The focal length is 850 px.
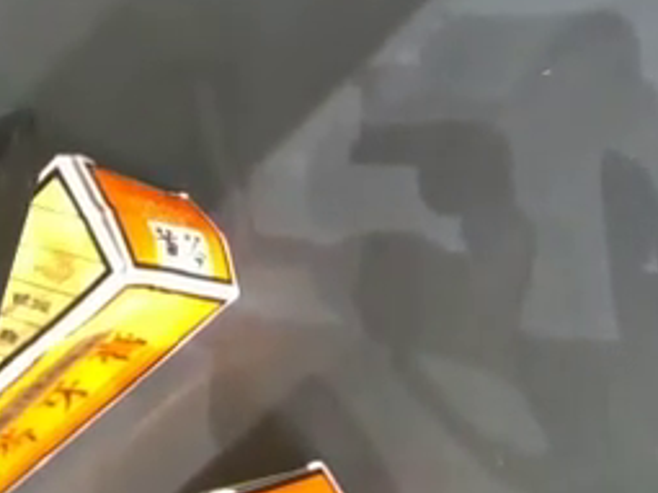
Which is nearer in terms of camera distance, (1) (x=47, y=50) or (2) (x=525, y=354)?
(2) (x=525, y=354)

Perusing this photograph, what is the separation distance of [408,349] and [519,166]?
50 mm

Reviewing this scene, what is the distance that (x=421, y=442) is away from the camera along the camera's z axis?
7.70 inches

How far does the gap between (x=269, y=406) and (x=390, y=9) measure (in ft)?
0.352

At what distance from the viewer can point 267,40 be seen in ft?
0.769

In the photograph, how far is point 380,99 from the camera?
21.5cm

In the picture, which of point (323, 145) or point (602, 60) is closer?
point (602, 60)

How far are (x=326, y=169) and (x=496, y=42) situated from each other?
53 mm

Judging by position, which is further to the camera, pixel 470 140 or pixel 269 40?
pixel 269 40

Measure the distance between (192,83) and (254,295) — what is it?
0.067 meters

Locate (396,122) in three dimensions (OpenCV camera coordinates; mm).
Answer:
(17, -32, 212)

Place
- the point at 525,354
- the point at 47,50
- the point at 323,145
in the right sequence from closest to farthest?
the point at 525,354, the point at 323,145, the point at 47,50

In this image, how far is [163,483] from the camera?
0.736 feet

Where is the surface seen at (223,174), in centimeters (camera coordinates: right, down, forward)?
(-3.0, -2.0, 23.3)

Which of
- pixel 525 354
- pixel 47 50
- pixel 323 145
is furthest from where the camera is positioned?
pixel 47 50

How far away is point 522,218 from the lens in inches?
7.60

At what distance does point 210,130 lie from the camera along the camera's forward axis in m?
0.238

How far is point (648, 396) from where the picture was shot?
0.174 metres

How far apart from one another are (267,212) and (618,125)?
0.091 m

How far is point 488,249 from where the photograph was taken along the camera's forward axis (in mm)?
196

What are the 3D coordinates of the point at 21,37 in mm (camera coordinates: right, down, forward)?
(-102, -69, 271)

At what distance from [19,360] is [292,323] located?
0.067 metres

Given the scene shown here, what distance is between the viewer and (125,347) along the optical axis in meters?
0.211
